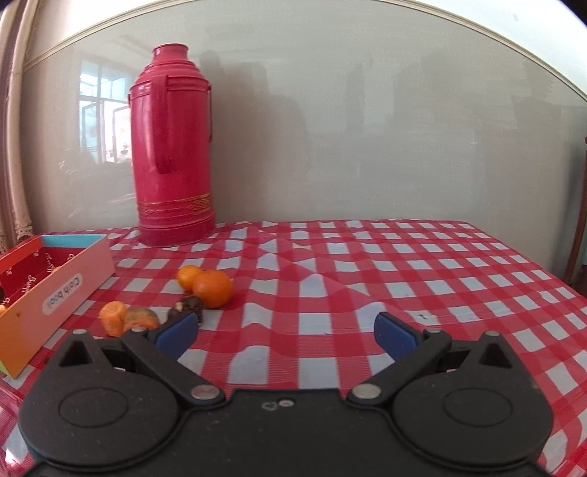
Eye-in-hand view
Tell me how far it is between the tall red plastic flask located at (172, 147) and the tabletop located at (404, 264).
approx. 39.2 centimeters
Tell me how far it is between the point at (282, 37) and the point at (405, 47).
approx. 27.6 centimeters
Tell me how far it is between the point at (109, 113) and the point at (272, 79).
approx. 39.1 centimeters
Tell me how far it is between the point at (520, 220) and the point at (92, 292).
approx. 100.7 centimeters
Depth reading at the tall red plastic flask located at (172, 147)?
approx. 38.4 centimeters
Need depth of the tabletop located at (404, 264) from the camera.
approx. 36.5 centimeters
